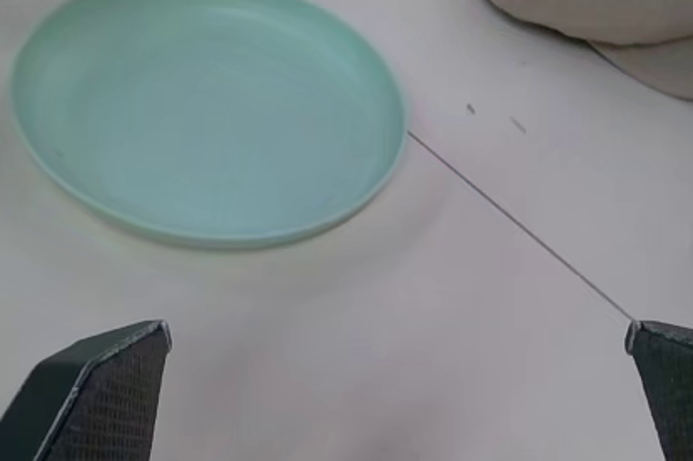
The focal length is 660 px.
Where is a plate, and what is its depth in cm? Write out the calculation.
Position in the image: (209, 111)
Edges: (14, 111), (404, 111)
Size in the image = 404 - 14 = 390 px
Physical size: about 20.1 cm
Depth = focal length * physical size / size in the image = 660 * 20.1 / 390 = 34.0 cm
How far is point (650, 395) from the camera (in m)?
0.10
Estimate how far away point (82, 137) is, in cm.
32.1
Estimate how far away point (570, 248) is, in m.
0.36
